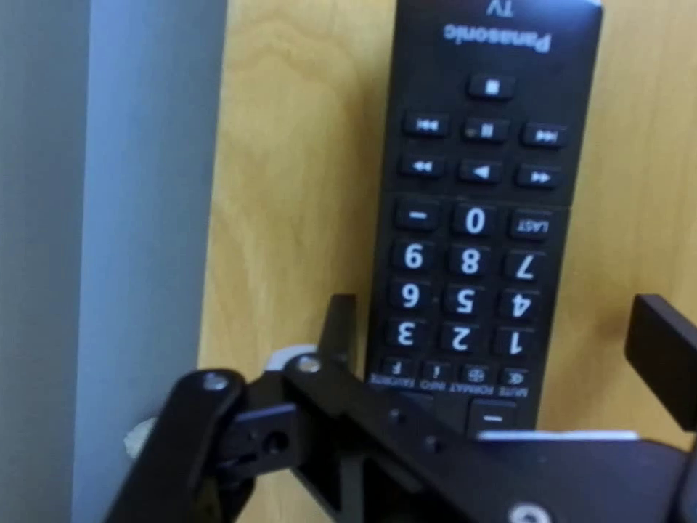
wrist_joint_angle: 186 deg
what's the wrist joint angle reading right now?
186 deg
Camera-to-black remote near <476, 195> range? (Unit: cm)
approx. 13.3 cm
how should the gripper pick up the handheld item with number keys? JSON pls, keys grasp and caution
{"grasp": "close the jaws across its narrow width, on the long side edges", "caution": "use light force and avoid pressing the buttons"}
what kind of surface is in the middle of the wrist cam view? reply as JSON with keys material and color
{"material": "wood or wood-look", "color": "light tan"}
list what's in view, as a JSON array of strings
["black Panasonic TV remote", "light wood-grain surface", "blue-grey surface on the left", "black gripper parts", "small whitish object at lower left, partly hidden"]
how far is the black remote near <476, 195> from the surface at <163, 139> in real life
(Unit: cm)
approx. 31.8 cm
